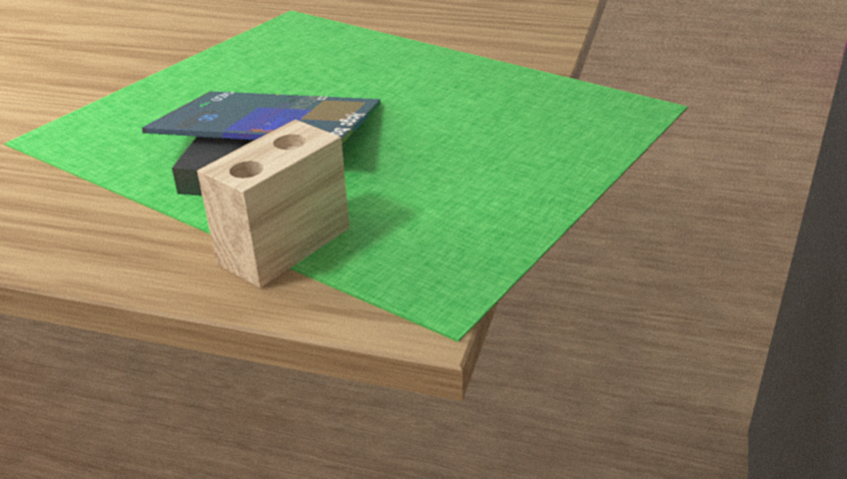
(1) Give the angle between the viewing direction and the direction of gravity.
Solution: 55°
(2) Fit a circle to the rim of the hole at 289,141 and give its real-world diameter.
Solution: 21 mm
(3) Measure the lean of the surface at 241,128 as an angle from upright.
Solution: 78°
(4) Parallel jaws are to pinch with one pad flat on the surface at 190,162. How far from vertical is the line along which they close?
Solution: 0°
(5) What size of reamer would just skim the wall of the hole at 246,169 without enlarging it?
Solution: 21 mm
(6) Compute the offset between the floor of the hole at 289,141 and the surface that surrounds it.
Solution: 9 mm
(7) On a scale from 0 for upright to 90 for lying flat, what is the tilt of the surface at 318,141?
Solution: 90°
